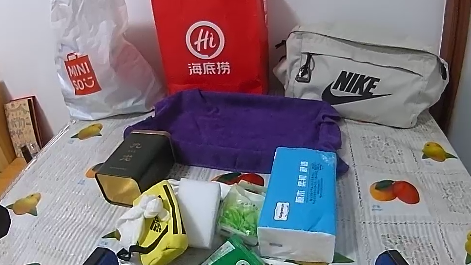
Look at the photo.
If the robot finishes with the blue tissue pack at <296, 228> and moves on to the white foam block at <198, 197>, is its sideways motion in the image to the right or left?
left
Which direction, right or left from the camera's perspective, does the blue tissue pack at <296, 228> travel if someone pushes it directly away from the white foam block at <198, 197>?
right
A scan reads the image's pixels row by row starting from the bottom. Which does it reach first, the green wipes pack at <231, 263> or the white foam block at <198, 197>?
the green wipes pack
